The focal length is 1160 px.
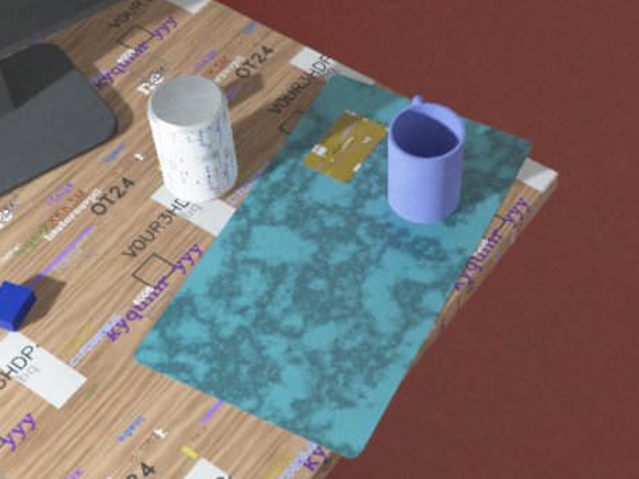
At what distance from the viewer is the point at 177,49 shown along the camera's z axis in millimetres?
1292

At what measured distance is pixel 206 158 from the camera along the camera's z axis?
43.60 inches

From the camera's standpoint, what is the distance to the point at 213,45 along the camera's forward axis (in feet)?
4.244

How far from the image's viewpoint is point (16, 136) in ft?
3.974

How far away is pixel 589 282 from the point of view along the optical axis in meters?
2.172

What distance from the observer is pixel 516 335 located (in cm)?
210.9

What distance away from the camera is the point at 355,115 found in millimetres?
1219

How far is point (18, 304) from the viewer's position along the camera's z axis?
107.6cm
